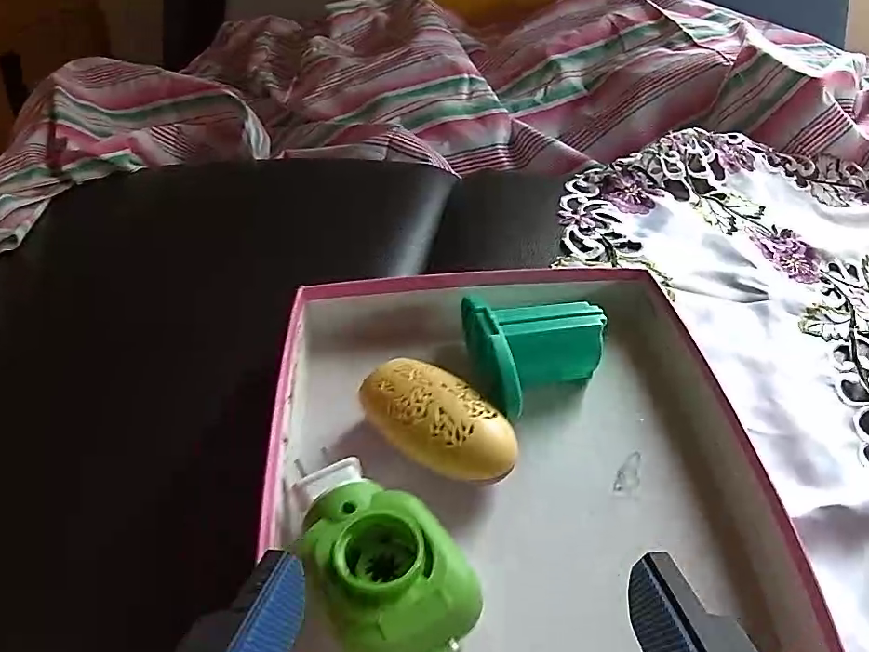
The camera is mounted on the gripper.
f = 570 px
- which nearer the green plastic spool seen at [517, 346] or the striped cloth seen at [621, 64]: The green plastic spool.
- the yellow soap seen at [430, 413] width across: 3.7cm.
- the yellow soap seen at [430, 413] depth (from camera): 22.2cm.
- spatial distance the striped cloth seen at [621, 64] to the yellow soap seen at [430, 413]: 58.9cm.
